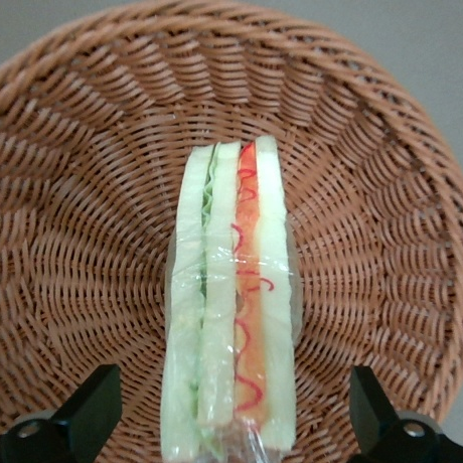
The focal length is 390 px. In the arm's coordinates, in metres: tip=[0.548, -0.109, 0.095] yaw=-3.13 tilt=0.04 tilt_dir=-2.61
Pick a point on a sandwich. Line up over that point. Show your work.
Sandwich: pixel (234, 302)
Spot straight below the gripper: (238, 371)
Gap right in the image: about -0.002 m
Gap up in the image: about 0.032 m
Image right, in the arm's axes = (cos(yaw), sin(yaw)) = (cos(-3.13), sin(-3.13)) = (-1.000, -0.012)
Image up, in the arm's axes = (-sin(yaw), cos(yaw)) = (0.012, -1.000)
Move = gap right * image right + gap up * image up = -0.002 * (-1.000, -0.012) + 0.032 * (0.012, -1.000) = (0.002, -0.032) m
New position = tip + move = (0.548, -0.109) + (0.002, -0.032) = (0.550, -0.141) m
Distance to move = sqrt(0.002^2 + (-0.032)^2) = 0.032 m
Lined up already (within 0.02 m)? 0.032 >= 0.02, so no
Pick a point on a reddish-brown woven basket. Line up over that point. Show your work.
Reddish-brown woven basket: pixel (64, 200)
Spot straight below the gripper: (238, 371)
Gap right in the image: about -0.106 m
Gap up in the image: about 0.071 m
Image right, in the arm's axes = (cos(yaw), sin(yaw)) = (cos(-3.13), sin(-3.13)) = (-1.000, -0.012)
Image up, in the arm's axes = (-sin(yaw), cos(yaw)) = (0.012, -1.000)
Move = gap right * image right + gap up * image up = -0.106 * (-1.000, -0.012) + 0.071 * (0.012, -1.000) = (0.107, -0.070) m
New position = tip + move = (0.548, -0.109) + (0.107, -0.070) = (0.655, -0.179) m
Distance to move = sqrt(0.107^2 + (-0.070)^2) = 0.128 m
Lined up already (within 0.02 m)? 0.128 >= 0.02, so no
